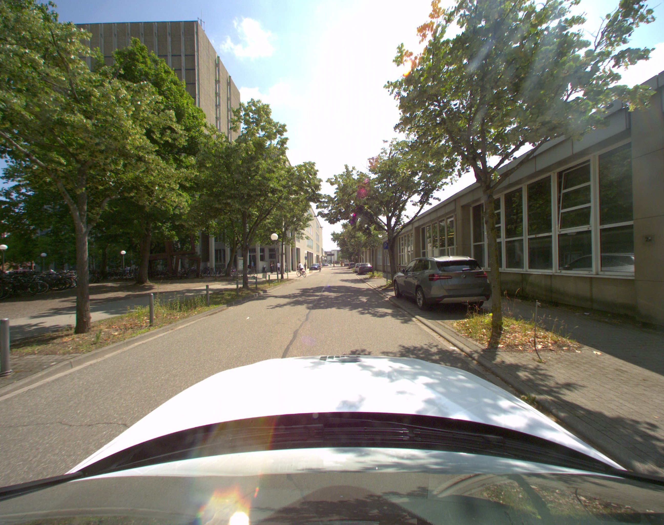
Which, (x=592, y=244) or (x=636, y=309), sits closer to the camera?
(x=636, y=309)

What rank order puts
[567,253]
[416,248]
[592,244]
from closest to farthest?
1. [592,244]
2. [567,253]
3. [416,248]

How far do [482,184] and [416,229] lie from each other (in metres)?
15.2

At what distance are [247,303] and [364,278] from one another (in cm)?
1476

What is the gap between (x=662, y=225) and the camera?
15.4ft

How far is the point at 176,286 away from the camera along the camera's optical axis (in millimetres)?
16403

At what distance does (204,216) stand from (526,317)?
15.8 meters

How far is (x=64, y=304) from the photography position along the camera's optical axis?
9185 millimetres

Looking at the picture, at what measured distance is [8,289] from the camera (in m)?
11.2

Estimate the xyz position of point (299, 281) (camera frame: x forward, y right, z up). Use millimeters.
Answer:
(21973, -3278, -1822)

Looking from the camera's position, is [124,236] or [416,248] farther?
[124,236]

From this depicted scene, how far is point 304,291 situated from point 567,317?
36.0ft

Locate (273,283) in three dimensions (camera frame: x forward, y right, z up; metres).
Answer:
(19.03, -4.84, -1.67)

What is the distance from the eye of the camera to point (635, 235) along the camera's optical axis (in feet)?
16.7

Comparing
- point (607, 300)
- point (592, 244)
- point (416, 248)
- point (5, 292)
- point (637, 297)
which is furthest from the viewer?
point (416, 248)

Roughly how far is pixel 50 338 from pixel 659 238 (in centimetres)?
1205

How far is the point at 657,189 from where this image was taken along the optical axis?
15.6 feet

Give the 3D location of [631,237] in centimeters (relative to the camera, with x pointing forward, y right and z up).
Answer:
(518, 614, 48)

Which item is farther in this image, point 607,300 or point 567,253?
point 567,253

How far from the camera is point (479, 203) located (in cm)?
1168

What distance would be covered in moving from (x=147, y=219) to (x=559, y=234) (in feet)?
65.1

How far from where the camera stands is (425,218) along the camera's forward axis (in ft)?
57.0

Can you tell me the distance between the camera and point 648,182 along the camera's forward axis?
4881 millimetres
